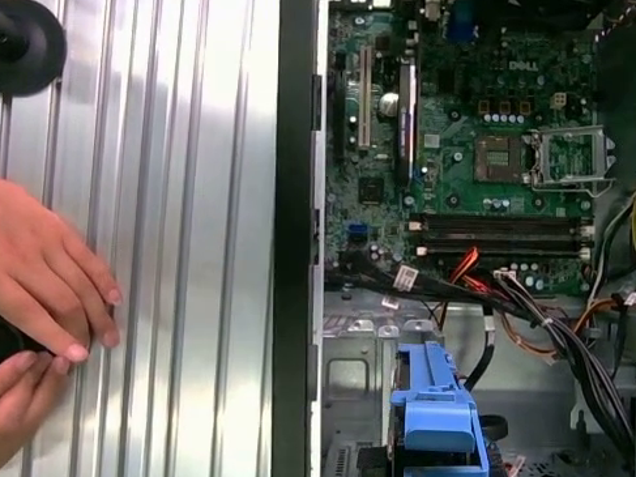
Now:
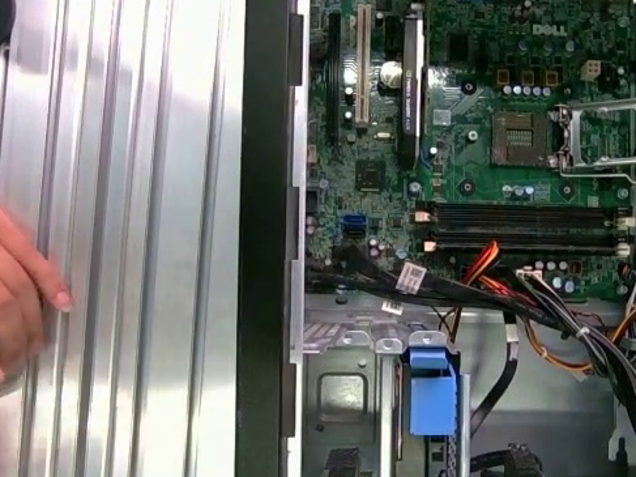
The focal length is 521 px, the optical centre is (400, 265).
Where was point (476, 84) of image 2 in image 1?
[460, 112]
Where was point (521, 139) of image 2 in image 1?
[499, 159]
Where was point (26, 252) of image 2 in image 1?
[85, 257]
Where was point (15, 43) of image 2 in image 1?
[66, 77]
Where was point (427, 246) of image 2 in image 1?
[419, 251]
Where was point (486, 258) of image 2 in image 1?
[467, 260]
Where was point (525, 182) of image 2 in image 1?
[503, 196]
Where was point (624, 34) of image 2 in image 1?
[587, 69]
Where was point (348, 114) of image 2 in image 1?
[352, 139]
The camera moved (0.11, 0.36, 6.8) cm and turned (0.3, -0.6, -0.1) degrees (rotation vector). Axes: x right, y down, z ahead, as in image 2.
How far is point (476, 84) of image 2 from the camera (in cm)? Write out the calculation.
Same point in image 1: (460, 112)
Lens distortion: small
With the camera's turn undone = (460, 112) rotated by (-0.3, 0.6, 0.1) degrees = (466, 115)
Parallax in y = 115 − 84 = 31 px
Pixels from centre = 115 − 265 = -150 px
Depth = (focal length × move down − pixels from centre × move ahead) ÷ parallax = (521 × 0.36 − (-150) × 6.8) ÷ 31 = (187.56 − (-1020)) ÷ 31 = 1207.56 ÷ 31 = 39.0 cm
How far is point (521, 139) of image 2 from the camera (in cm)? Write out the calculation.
Same point in image 1: (499, 159)
Lens distortion: small
With the camera's turn undone = (499, 159) rotated by (-0.3, 0.6, 0.1) degrees = (505, 162)
Parallax in y = 162 − 139 = 23 px
Pixels from centre = 162 − 265 = -103 px
Depth = (focal length × move down − pixels from centre × move ahead) ÷ parallax = (521 × 0.36 − (-103) × 6.8) ÷ 23 = (187.56 − (-700.4)) ÷ 23 = 887.96 ÷ 23 = 38.6 cm
